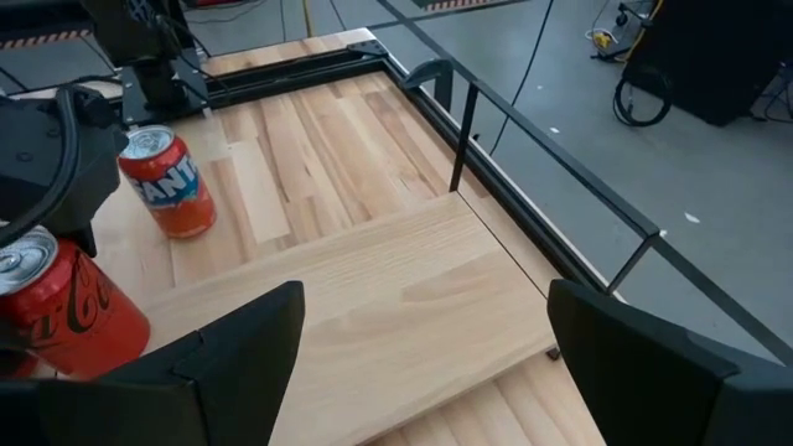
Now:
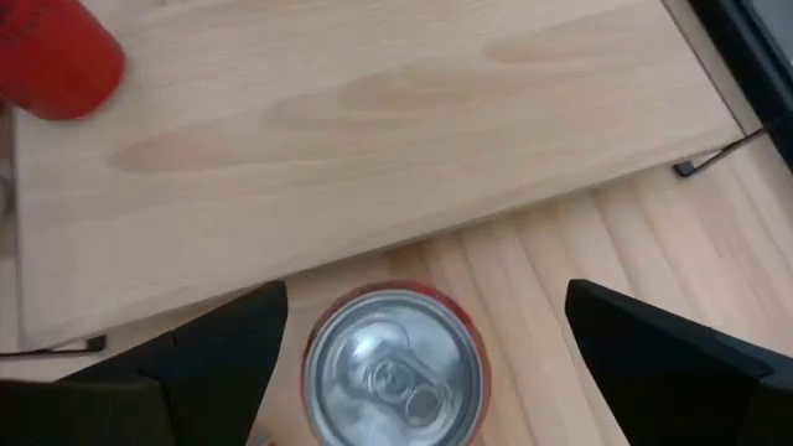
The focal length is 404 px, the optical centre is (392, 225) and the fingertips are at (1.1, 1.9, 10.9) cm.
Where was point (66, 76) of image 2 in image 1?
[114, 351]
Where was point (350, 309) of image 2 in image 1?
out of view
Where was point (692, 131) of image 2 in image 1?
[544, 331]
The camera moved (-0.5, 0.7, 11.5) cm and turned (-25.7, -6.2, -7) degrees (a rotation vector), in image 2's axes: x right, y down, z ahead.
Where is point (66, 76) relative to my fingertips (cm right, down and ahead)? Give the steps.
Match in image 1: (114, 351)
Lens distortion: small
Corrected for the turn = (114, 351) rotated by (25.7, 6.2, 7) degrees = (177, 134)
Disparity in x = 177 - 66 = 111 px
Pixels from centre = 177 - 392 = -215 px
Depth = (focal length · move right - pixels from centre · move ahead) / disparity = (404 · (-0.5) - (-215) · 11.5) / 111 = (-202 - (-2472.5)) / 111 = 2270.5 / 111 = 20.5 cm
Right of the camera ≈ -16.8 cm
Down from the camera ≈ -7.7 cm
Offset = (right, down, depth) - fingertips = (-16.8, -7.7, 20.5) - (1.1, 1.9, 10.9) = (-17.9, -9.6, 9.6) cm
Between the fingers? no
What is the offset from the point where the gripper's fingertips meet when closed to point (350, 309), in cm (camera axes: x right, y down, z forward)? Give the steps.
Match in image 1: out of view, so can't triangulate
Depth by eye ≈ 13.1 cm
Right of the camera = (x - centre x) · depth / focal length = (350 - 392) · 13.1 / 404 = -1.4 cm
Down from the camera = (y - centre y) · depth / focal length = (309 - 225) · 13.1 / 404 = 2.7 cm
Offset = (right, down, depth) - fingertips = (-1.4, 2.7, 13.1) - (1.1, 1.9, 10.9) = (-2.5, 0.8, 2.2) cm
Between the fingers? no
